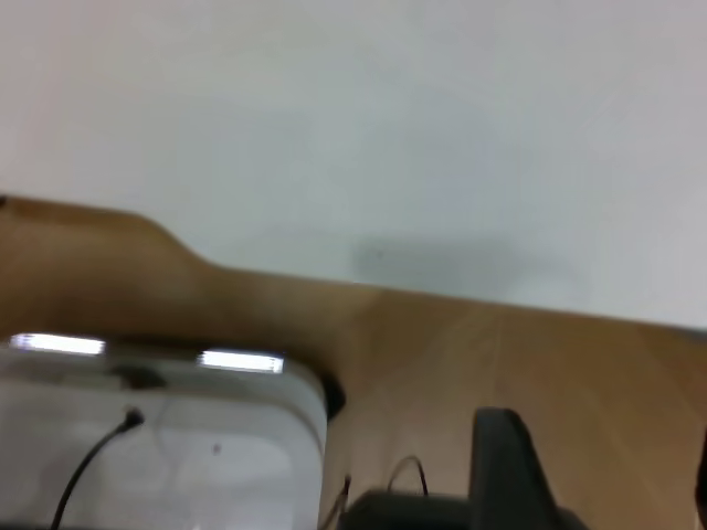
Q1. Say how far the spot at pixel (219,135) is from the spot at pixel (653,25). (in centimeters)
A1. I get 27.0 centimeters.

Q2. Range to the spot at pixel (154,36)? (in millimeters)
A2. I'd estimate 404 millimeters.

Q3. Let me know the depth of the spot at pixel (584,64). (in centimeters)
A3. It's 41.0 centimeters away.

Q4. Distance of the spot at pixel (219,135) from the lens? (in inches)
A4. Roughly 16.1 inches from the viewpoint.

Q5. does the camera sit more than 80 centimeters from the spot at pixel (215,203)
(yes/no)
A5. no

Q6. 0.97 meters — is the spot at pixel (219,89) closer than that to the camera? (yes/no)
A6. yes

